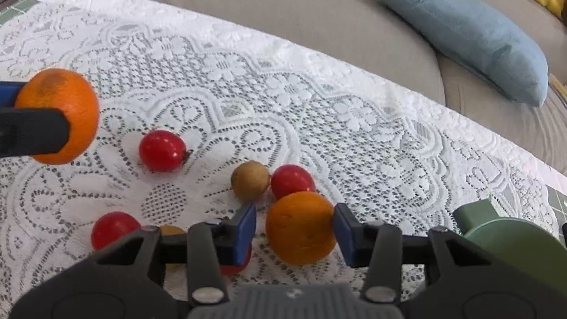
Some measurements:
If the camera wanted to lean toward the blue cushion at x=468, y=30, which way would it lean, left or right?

right

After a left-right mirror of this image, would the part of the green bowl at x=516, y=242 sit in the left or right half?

left

